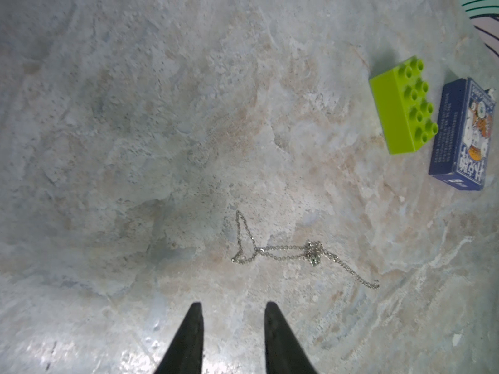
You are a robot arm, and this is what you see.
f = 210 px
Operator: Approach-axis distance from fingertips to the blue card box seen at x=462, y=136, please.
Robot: 13.4 centimeters.
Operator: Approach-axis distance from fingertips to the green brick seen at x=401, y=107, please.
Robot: 11.1 centimeters.
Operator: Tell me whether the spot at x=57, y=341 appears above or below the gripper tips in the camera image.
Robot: Below.
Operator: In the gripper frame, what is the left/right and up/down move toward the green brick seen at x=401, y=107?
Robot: 13.1 centimeters to the right, 6.9 centimeters up.
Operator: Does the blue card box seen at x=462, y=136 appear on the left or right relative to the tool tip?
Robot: Right.
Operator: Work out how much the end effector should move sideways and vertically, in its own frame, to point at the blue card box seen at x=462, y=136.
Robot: 21.5 centimeters to the right, 4.3 centimeters up.
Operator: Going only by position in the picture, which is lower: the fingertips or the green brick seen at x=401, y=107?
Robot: The fingertips.
